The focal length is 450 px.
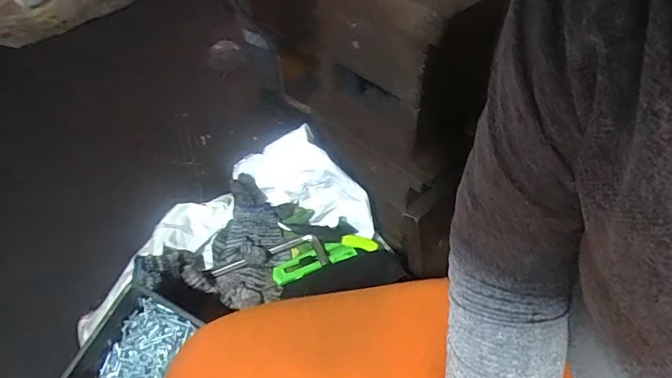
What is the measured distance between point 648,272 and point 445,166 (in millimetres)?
410

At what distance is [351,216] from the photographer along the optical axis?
2.243 ft

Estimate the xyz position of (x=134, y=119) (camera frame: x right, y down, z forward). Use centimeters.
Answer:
(-58.2, -20.0, 130.2)

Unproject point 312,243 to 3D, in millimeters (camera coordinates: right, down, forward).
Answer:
(-34, 79, 654)

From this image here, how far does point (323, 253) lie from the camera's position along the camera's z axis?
654mm

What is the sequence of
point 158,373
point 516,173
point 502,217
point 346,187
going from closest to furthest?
point 516,173
point 502,217
point 158,373
point 346,187

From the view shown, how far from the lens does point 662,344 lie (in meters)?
0.169

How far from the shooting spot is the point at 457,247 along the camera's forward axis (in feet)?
1.089

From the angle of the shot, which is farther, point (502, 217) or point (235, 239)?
point (235, 239)

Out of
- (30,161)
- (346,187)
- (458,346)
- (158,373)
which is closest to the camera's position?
(458,346)

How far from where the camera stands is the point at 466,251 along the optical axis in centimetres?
31.7

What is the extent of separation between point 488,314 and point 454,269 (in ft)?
0.131

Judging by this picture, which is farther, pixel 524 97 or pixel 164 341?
pixel 164 341

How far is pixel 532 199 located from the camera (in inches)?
9.57

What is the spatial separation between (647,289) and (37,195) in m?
1.537

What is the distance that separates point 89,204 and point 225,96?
0.564 m

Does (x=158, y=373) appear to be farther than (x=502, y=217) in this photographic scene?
Yes

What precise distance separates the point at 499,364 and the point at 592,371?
0.196 feet

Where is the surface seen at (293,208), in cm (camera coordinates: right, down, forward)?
(-6.3, 2.8, 66.3)

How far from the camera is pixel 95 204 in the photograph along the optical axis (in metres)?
1.449

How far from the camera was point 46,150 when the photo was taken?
1.186 metres

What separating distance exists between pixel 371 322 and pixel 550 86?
0.249 meters

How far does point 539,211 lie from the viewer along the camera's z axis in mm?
247
